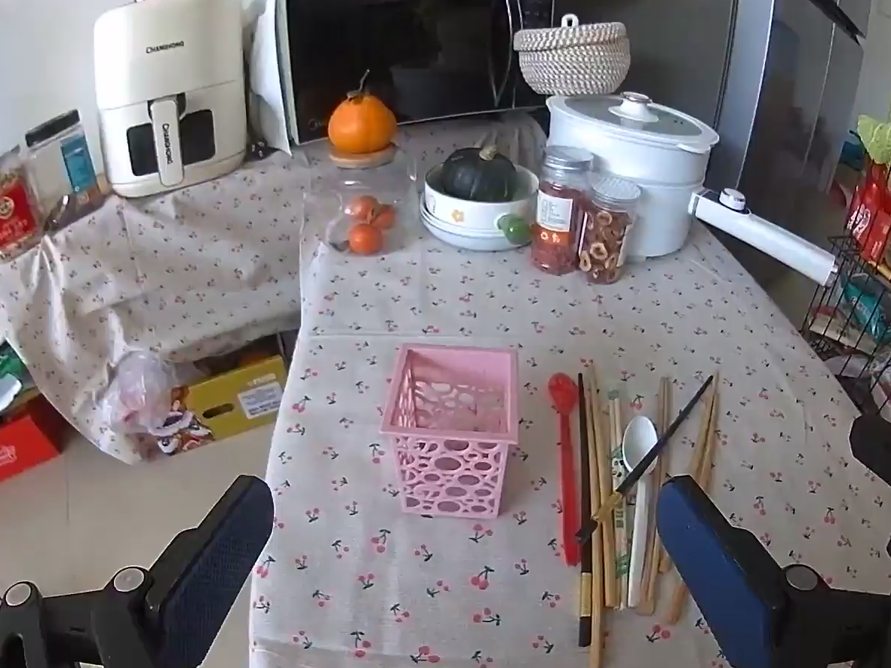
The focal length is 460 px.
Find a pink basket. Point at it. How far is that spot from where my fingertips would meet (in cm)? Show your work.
Where the fingertips would meet: at (467, 468), depth ≈ 13.1 cm
Pink basket: at (466, 459), depth ≈ 26.9 cm
Ahead = object depth − fingertip depth = 26.9 − 13.1 = 13.8 cm
Right of the fingertips ≈ -0.1 cm
Down from the fingertips ≈ 3.1 cm
Total distance = √(ahead² + right² + down²) = √(13.8² + (-0.1)² + 3.1²) = 14.1 cm
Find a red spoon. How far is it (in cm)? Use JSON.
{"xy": [563, 391], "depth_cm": 41.2}
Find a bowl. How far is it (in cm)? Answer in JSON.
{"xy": [458, 213], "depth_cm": 54.5}
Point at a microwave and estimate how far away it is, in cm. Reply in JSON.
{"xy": [425, 33], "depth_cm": 56.7}
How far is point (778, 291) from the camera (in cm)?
112.1
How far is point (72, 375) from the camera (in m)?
0.54
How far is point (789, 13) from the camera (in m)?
0.49
